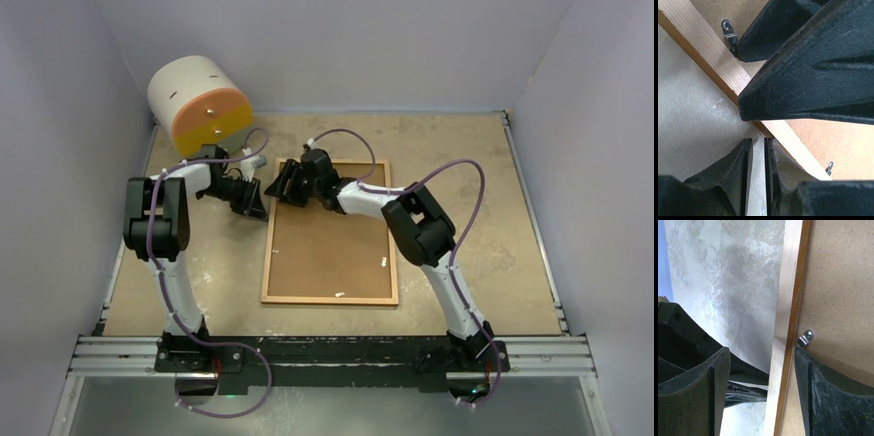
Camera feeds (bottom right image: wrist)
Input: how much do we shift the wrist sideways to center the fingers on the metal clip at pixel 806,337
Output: 3.2 centimeters right, more or less.
